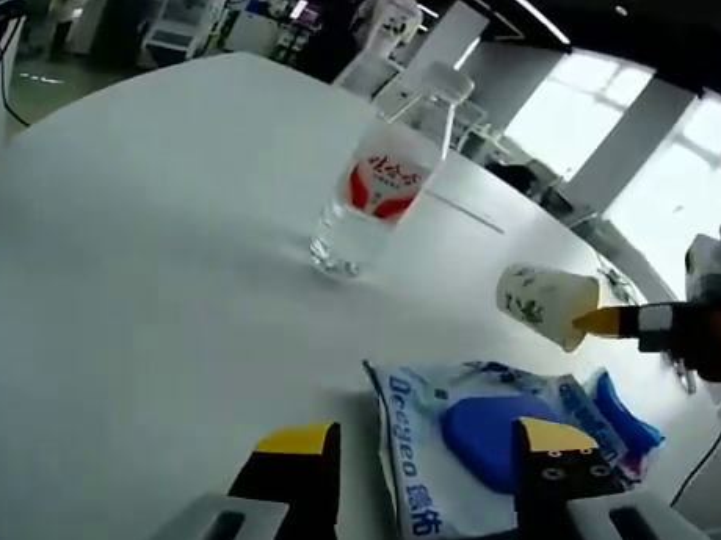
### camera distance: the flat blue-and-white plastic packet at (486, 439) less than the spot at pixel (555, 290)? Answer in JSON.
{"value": true}

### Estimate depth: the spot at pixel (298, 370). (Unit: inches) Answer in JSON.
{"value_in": 7.2}

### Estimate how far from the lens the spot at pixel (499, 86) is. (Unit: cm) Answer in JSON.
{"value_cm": 427.0}

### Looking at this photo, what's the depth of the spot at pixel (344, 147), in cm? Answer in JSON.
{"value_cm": 51.7}

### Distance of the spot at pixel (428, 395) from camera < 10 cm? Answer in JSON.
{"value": false}

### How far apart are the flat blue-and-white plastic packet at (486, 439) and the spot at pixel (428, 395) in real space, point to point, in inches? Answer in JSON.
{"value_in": 1.8}

